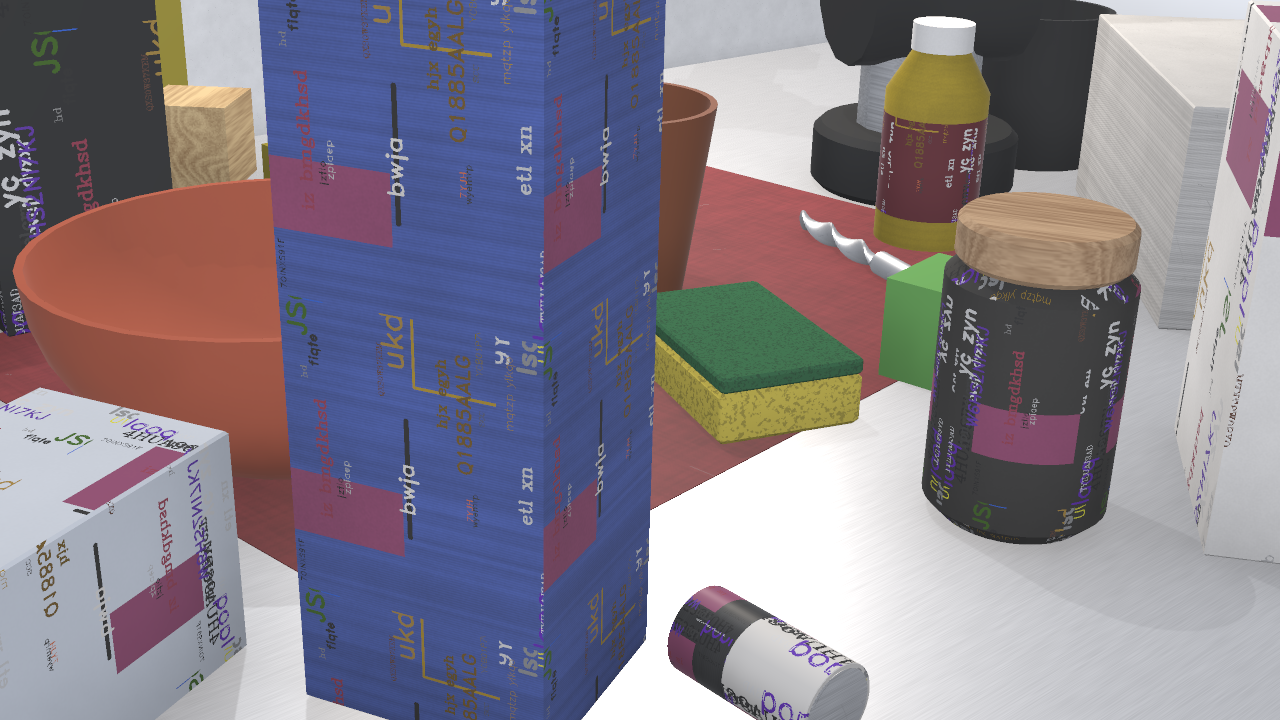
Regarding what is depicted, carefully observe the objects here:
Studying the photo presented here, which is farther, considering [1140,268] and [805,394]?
[1140,268]

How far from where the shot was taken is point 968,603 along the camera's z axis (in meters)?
0.47

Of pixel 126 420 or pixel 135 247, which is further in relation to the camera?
pixel 135 247

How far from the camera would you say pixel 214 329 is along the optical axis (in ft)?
1.98

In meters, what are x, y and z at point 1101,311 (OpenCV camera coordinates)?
(0.139, -0.015, 0.470)

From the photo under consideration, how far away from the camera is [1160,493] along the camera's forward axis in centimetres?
54.1

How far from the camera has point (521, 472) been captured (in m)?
0.36

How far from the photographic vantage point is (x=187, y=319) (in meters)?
0.60

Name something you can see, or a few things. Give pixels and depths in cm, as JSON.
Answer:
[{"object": "cube", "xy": [209, 134], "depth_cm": 82.6}, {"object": "battery", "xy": [763, 661], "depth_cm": 40.0}]

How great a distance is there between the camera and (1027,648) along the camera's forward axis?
44.9 centimetres

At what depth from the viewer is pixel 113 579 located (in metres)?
0.38

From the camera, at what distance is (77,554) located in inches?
14.47

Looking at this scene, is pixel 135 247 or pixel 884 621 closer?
pixel 884 621

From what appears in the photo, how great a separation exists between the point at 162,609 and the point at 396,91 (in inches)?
6.06

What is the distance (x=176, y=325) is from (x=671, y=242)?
0.691ft

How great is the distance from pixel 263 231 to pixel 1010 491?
1.014 ft

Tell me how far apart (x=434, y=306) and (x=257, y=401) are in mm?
138

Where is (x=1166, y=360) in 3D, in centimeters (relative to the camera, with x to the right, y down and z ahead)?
(22.1, 0.0, 65.3)
